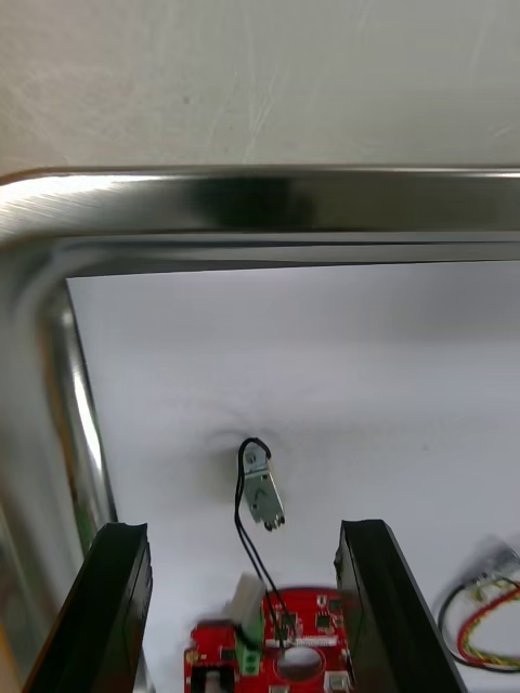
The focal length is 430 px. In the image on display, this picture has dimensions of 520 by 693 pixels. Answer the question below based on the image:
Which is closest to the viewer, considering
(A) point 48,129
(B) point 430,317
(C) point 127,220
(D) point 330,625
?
(C) point 127,220

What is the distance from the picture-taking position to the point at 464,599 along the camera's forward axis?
0.546 feet

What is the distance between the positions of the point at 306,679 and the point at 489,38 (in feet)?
0.738

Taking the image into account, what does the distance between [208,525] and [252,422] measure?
1.74 inches

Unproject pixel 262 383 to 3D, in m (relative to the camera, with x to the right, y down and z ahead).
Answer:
(0.004, 0.014, 0.126)

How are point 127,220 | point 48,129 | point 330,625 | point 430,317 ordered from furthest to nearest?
1. point 330,625
2. point 430,317
3. point 48,129
4. point 127,220

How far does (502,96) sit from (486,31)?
0.014 m

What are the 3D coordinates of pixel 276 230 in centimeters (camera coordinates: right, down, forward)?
(0.5, -2.0, 8.1)

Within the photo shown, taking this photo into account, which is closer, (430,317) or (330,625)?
(430,317)

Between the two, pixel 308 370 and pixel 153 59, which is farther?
pixel 308 370

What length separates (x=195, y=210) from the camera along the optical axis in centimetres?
7.9

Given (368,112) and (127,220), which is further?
(368,112)

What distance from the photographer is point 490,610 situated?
169 mm

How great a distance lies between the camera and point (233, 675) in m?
0.166

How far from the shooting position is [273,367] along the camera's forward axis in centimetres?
12.5

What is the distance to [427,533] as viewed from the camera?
15.2 centimetres

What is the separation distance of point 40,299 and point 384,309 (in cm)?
9.1

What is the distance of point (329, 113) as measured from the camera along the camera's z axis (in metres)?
0.101

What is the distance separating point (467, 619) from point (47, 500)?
0.556 feet

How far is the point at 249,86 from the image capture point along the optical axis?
0.098 m

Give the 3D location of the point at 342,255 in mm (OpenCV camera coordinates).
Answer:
(24, -21, 111)

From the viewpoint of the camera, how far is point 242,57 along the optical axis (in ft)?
0.315

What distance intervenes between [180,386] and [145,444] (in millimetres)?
24
